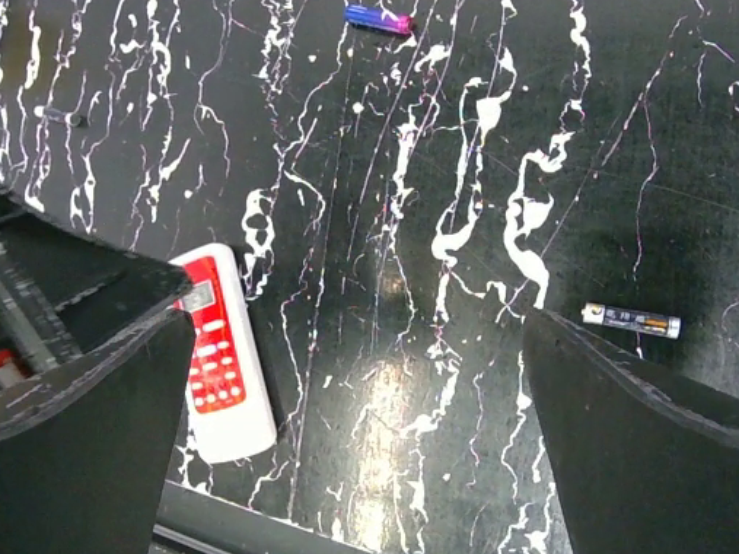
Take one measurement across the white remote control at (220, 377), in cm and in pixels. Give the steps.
True size: about 13.3 cm
Edges: (190, 252), (240, 458)
Size in pixels = sqrt((240 - 190)^2 + (458 - 252)^2) = 212 px
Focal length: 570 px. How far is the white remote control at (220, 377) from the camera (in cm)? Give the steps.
Depth = focal length * true size / size in pixels = 570 * 13.3 / 212 = 35.8 cm
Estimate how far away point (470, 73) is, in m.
0.320
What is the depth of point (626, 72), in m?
0.287
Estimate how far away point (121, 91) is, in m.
0.430
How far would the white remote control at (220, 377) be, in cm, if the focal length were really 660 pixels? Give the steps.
Depth = focal length * true size / size in pixels = 660 * 13.3 / 212 = 41.4 cm
